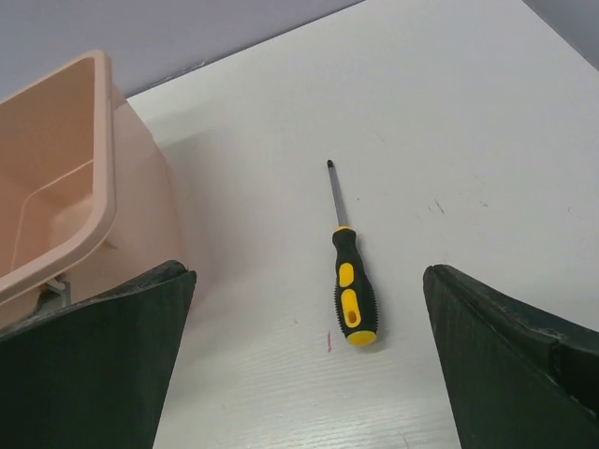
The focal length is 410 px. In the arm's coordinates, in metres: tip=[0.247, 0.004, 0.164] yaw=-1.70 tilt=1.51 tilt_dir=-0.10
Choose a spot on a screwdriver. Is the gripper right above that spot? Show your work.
Screwdriver: pixel (349, 275)
Spot straight below the gripper: (389, 384)
Offset right in the picture: about -0.018 m
Offset up in the picture: about 0.073 m
Picture right, in the arm's axes = (cos(yaw), sin(yaw)) = (cos(-1.70), sin(-1.70)) = (-0.129, -0.992)
Picture up, in the arm's axes = (-sin(yaw), cos(yaw)) = (0.992, -0.129)
Move = offset right * picture right + offset up * picture up = -0.018 * (-0.129, -0.992) + 0.073 * (0.992, -0.129) = (0.075, 0.008) m
Goal = tip + move = (0.247, 0.004) + (0.075, 0.008) = (0.322, 0.012) m
Distance to move = sqrt(0.075^2 + 0.008^2) = 0.075 m
Lined up (within 0.02 m)? 0.075 >= 0.02, so no
